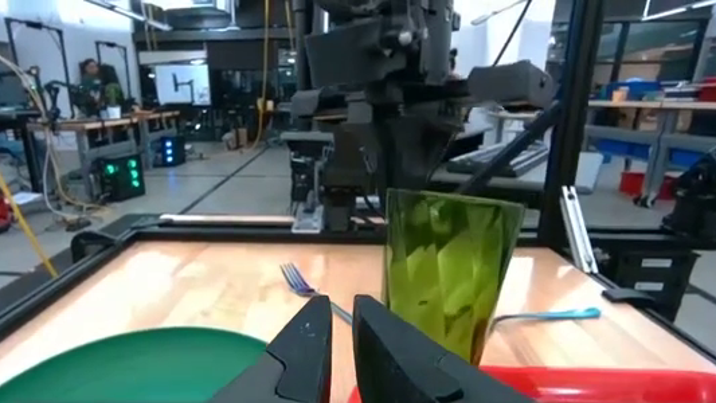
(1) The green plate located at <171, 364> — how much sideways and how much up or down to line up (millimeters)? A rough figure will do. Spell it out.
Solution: left one hundred twenty-eight millimetres; down one hundred seventy-seven millimetres
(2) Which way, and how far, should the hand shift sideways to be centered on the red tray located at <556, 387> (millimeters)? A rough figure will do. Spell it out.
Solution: right two hundred four millimetres
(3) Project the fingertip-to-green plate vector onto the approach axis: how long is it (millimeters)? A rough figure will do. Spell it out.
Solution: two hundred thirty-two millimetres
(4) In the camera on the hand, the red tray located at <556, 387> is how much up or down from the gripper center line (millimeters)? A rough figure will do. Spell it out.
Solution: down one hundred eighty-one millimetres
